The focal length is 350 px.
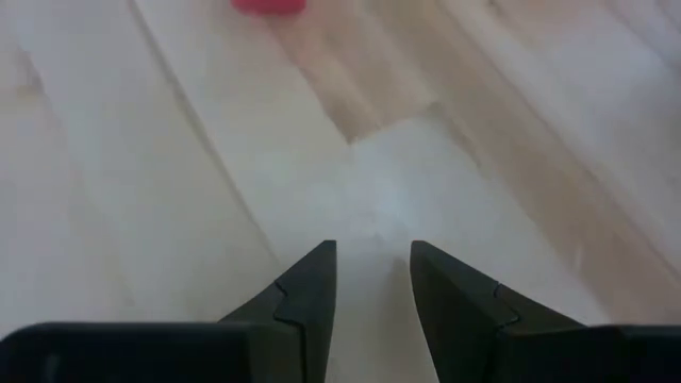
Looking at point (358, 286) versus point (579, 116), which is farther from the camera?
point (579, 116)

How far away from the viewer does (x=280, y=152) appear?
5.18 inches

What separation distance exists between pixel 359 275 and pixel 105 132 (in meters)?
0.106

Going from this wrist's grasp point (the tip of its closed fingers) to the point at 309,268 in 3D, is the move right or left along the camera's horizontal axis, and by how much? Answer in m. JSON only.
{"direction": "left", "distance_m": 0.019}

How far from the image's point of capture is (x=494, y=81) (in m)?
0.152

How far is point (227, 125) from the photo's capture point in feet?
0.437

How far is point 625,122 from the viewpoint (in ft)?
0.497

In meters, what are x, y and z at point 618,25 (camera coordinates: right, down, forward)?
(0.136, -0.083, 0.170)

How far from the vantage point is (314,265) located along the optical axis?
0.279 feet

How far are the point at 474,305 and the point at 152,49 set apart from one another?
150mm

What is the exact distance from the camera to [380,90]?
14.5cm

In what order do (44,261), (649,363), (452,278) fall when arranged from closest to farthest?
(649,363) → (452,278) → (44,261)

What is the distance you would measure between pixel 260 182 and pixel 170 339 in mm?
94

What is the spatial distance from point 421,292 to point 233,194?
2.87 inches

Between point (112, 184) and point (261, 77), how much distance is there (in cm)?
6.8

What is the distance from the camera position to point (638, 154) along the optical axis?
0.482 ft

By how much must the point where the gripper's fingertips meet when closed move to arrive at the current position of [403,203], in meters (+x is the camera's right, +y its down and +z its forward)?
(0.012, -0.015, 0.021)

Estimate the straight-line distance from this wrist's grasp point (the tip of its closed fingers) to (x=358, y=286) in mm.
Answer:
17

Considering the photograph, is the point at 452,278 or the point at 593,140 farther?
the point at 593,140

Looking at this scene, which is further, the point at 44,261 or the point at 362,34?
the point at 362,34

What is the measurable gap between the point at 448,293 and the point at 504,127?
0.312ft

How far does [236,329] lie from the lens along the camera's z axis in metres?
0.036

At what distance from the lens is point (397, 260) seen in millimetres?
123

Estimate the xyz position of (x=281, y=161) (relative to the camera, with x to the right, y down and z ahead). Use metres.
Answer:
(-0.023, -0.012, 0.130)

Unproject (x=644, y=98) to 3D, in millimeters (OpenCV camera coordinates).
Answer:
(137, -44, 157)

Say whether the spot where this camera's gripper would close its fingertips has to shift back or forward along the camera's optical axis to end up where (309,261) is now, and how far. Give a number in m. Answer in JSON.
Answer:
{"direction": "back", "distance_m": 0.021}

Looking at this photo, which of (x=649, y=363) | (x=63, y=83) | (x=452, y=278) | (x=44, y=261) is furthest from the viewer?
(x=63, y=83)
